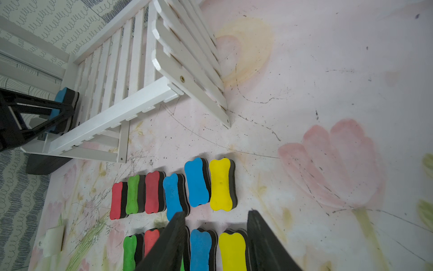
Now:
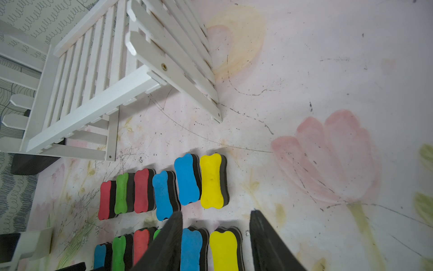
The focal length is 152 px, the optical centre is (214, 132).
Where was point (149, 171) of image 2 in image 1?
[159, 173]
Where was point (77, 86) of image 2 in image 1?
[96, 92]
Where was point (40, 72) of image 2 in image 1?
[58, 78]
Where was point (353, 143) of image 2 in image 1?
[358, 151]
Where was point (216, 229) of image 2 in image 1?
[224, 231]
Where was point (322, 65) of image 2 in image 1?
[328, 75]
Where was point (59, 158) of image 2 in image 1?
[71, 159]
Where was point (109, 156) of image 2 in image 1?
[121, 158]
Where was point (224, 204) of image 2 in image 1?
[233, 207]
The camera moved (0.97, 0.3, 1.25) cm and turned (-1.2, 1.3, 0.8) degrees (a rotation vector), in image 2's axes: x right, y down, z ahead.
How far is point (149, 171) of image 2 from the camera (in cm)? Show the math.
Same point in image 1: (159, 173)
Lens distortion: small
With the camera's turn undone = (159, 173) rotated by (1.2, -1.3, -0.8) degrees = (156, 171)
Disparity in x = 156 - 149 = 7 px, too small to triangulate
Depth: about 28.8 cm
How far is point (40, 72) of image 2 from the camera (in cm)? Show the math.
Same point in image 1: (58, 78)
Lens distortion: small
With the camera's turn undone = (58, 78) rotated by (1.2, -1.3, -0.8) degrees = (49, 75)
Disparity in x = 49 - 40 = 9 px, too small to triangulate
Depth: about 29.6 cm
